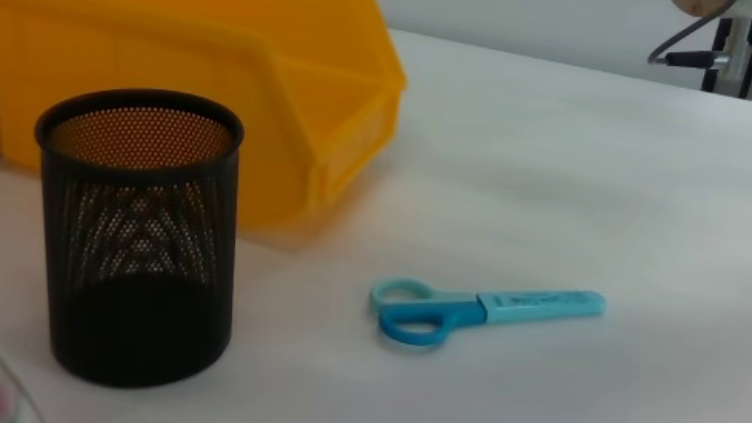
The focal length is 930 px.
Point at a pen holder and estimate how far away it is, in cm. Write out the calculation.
Position in the image: (140, 240)
Endpoints: (139, 89), (139, 386)
Span in pixels = 386 - 89 = 297 px
Real span ≈ 12.8 cm
Distance from the camera = focal length · real span / span in pixels = 930 · 12.8 / 297 = 40.1 cm
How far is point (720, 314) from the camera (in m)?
0.493
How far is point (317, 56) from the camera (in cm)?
59.9
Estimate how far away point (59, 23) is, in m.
0.501
